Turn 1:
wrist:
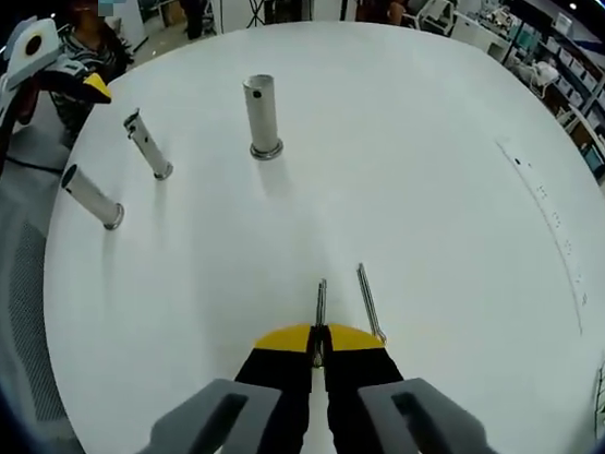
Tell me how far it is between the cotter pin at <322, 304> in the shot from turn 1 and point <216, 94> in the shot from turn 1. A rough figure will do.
24 cm

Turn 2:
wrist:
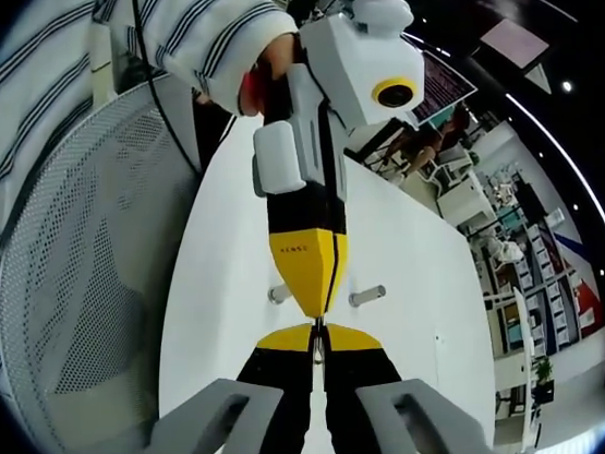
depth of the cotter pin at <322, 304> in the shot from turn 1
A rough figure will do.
13 cm

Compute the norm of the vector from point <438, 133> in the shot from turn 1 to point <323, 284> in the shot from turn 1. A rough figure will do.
19 cm

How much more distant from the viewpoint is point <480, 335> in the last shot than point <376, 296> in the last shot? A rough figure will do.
29 cm

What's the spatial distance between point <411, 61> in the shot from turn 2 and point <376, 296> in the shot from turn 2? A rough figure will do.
32 cm

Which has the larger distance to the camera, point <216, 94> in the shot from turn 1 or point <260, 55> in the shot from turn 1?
point <260, 55> in the shot from turn 1

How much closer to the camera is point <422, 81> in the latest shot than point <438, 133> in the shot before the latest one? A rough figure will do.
9 cm

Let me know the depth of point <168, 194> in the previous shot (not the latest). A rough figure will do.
16 cm

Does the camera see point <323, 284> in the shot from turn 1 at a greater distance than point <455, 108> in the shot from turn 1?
no

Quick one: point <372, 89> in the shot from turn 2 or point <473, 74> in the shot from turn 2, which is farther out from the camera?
point <473, 74> in the shot from turn 2

